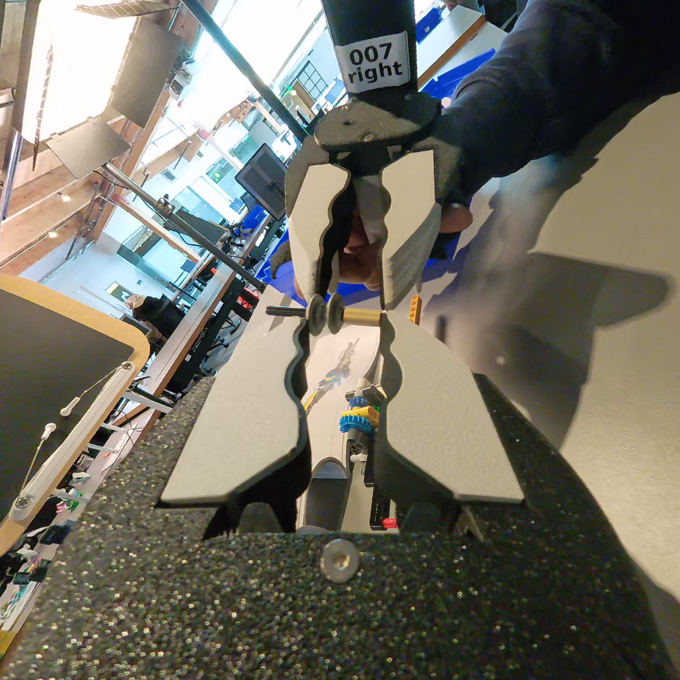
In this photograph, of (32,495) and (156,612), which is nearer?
(156,612)

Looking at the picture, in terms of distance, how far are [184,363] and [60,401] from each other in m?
1.49

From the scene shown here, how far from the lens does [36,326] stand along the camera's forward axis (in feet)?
1.50

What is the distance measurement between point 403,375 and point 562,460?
0.04m

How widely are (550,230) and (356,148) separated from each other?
0.629ft

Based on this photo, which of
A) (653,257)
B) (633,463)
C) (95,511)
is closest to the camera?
(95,511)

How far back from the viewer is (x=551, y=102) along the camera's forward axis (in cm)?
27.7

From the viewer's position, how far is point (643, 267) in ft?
0.65

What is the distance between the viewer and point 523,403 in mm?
200

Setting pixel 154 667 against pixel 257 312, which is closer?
pixel 154 667

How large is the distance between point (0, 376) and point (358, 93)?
0.53 m

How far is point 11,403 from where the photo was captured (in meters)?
0.40

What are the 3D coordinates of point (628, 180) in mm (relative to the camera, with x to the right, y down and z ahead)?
(223, -123, 245)

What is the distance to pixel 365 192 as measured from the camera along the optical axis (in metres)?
0.21

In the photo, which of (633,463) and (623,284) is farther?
(623,284)

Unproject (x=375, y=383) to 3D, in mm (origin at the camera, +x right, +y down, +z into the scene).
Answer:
(36, 43, 318)

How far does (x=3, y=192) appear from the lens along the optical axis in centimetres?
391.1

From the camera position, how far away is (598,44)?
0.846 feet

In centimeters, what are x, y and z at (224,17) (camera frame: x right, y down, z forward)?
(-152.8, -430.5, 433.5)

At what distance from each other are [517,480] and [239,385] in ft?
0.23

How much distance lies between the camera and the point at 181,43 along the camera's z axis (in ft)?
2.10

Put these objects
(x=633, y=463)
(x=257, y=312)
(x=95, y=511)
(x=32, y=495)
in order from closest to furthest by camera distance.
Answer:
(x=95, y=511), (x=633, y=463), (x=32, y=495), (x=257, y=312)

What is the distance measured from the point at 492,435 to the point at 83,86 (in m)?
0.89
